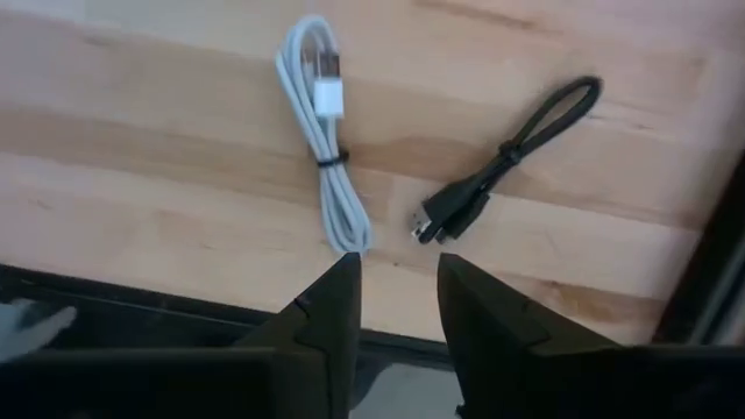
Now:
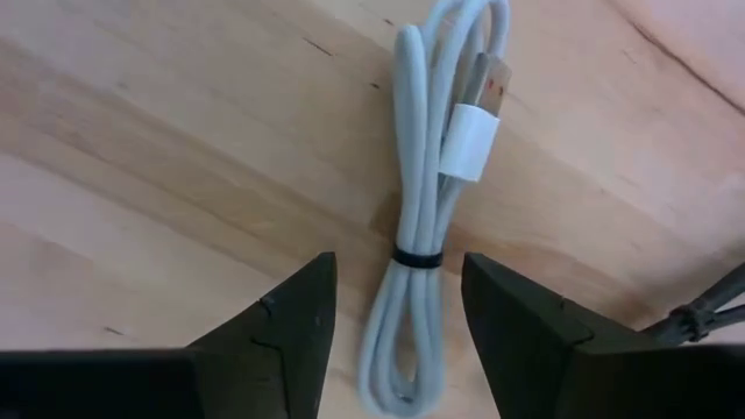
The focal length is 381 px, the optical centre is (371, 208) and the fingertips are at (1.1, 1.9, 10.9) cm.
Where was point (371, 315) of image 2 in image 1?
[321, 202]
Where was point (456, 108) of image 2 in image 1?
[313, 84]
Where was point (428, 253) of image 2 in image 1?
[330, 157]
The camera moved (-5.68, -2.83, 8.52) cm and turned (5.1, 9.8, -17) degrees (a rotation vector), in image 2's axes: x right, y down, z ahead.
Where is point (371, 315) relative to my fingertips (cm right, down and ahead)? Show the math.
In image 1: (321, 202)
Lens distortion: small
Corrected for the turn = (321, 202) rotated by (-5.1, -9.8, 17) degrees = (252, 211)
Disparity in x = 252 - 371 = -119 px
Pixels from centre = 252 - 371 = -119 px
Depth = (focal length · move right - pixels from centre · move ahead) / disparity = (381 · (-5.68) - (-119) · 8.52) / (-119) = (-2164.08 - (-1013.88)) / (-119) = -1150.2 / (-119) = 9.7 cm
Right of the camera = (x - centre x) · depth / focal length = (371 - 371) · 9.7 / 381 = 0.0 cm
Down from the camera = (y - centre y) · depth / focal length = (315 - 208) · 9.7 / 381 = 2.7 cm
From the fingertips = (right, down, depth) - fingertips = (0.0, 2.7, 9.7) - (1.1, 1.9, 10.9) = (-1.1, 0.8, -1.2) cm
If I closed now, would that point be between the fingertips? yes
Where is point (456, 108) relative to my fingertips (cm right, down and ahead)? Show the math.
In image 1: (313, 84)
Lens distortion: small
Corrected for the turn = (313, 84) rotated by (-5.1, -9.8, 17) degrees = (282, 96)
Disparity in x = 282 - 456 = -174 px
Pixels from centre = 282 - 371 = -89 px
Depth = (focal length · move right - pixels from centre · move ahead) / disparity = (381 · (-5.68) - (-89) · 8.52) / (-174) = (-2164.08 - (-758.28)) / (-174) = -1405.8 / (-174) = 8.1 cm
Right of the camera = (x - centre x) · depth / focal length = (456 - 371) · 8.1 / 381 = 1.8 cm
Down from the camera = (y - centre y) · depth / focal length = (108 - 208) · 8.1 / 381 = -2.1 cm
From the fingertips = (right, down, depth) - fingertips = (1.8, -2.1, 8.1) - (1.1, 1.9, 10.9) = (0.7, -4.0, -2.8) cm
If I closed now, would that point be between the fingertips? no
